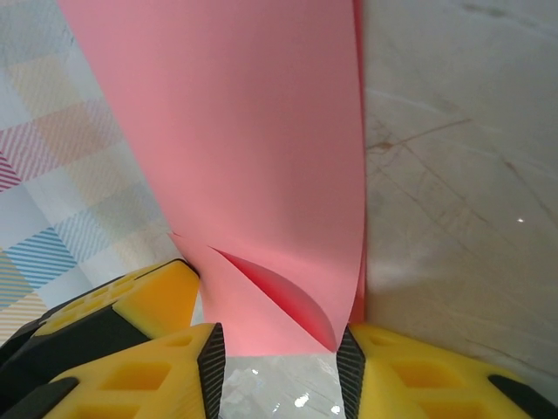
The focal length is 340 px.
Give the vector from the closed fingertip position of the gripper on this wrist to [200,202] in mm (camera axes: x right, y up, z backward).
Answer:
(-27, 38, -28)

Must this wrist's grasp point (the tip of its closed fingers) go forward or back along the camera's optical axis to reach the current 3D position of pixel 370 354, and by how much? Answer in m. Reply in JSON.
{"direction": "back", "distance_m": 0.022}

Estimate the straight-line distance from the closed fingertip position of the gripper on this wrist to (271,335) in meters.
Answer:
0.046

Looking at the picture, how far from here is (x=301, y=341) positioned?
12.1 cm

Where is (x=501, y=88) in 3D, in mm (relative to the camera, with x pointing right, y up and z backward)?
(29, 16, -44)

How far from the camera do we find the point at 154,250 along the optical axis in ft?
0.647

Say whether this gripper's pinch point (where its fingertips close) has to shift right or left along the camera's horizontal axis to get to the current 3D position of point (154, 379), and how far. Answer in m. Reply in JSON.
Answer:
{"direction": "left", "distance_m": 0.027}

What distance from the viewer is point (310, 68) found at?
0.200 feet

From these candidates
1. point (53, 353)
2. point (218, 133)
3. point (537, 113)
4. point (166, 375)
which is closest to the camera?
point (537, 113)

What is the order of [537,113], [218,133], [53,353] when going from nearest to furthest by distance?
[537,113] < [218,133] < [53,353]

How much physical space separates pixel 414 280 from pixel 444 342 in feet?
0.055

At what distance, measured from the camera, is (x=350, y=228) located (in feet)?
0.248

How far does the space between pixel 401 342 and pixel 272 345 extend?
7.6 cm

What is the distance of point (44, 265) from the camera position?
1.994 feet

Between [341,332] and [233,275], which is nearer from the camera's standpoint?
[341,332]

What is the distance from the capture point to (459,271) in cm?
6.2

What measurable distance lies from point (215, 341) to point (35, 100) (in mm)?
212

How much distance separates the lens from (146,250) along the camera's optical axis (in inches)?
8.27

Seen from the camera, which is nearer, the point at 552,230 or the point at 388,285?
the point at 552,230

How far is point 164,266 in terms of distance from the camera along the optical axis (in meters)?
0.156

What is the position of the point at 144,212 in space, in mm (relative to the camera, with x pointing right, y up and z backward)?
(-66, -1, -173)

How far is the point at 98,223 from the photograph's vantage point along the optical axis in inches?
10.65

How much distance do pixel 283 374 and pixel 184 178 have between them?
10.1cm

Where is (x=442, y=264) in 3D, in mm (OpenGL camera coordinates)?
(31, -10, -64)

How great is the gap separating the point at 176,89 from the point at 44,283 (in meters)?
0.667

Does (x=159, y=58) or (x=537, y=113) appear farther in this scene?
(x=159, y=58)

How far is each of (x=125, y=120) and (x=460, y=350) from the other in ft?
0.426
